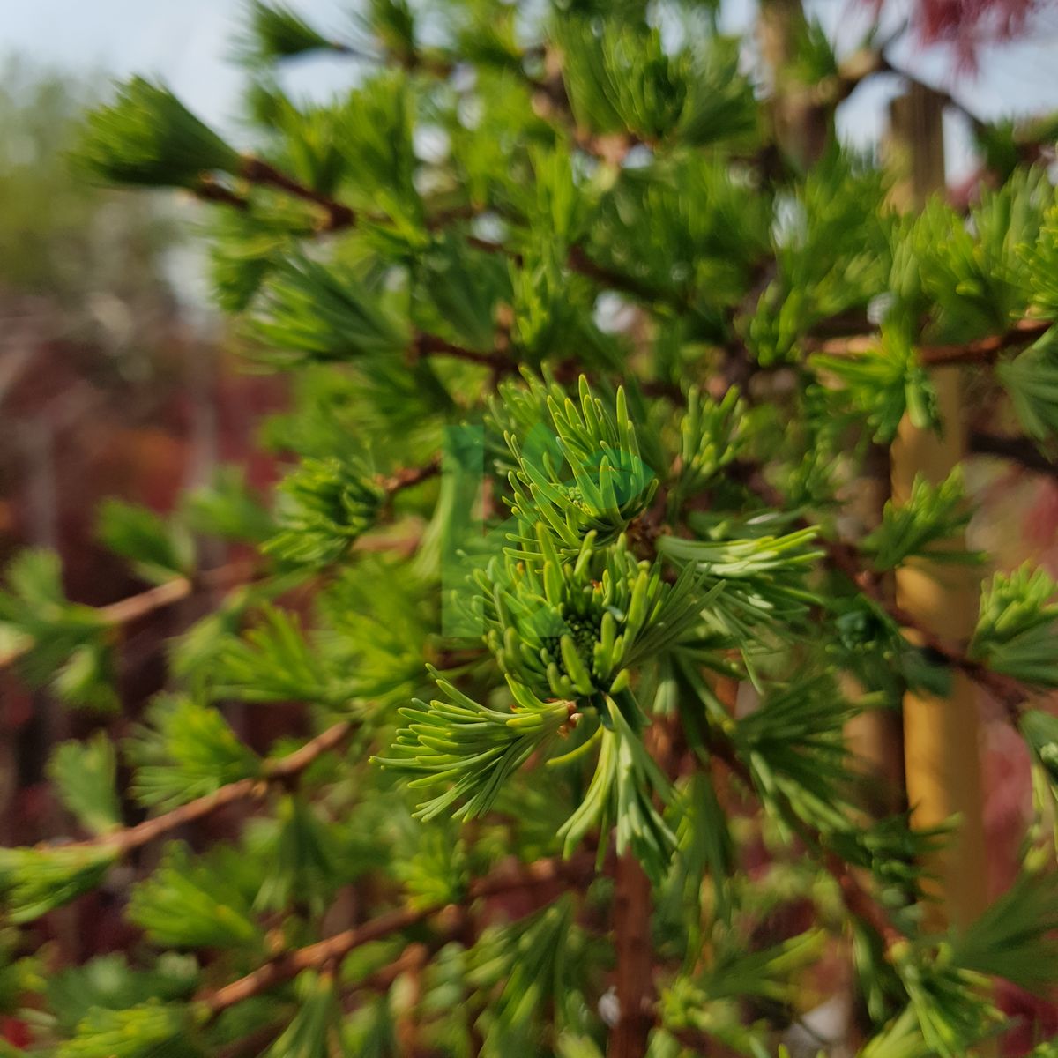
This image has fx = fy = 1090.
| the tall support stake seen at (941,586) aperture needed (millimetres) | 23 |
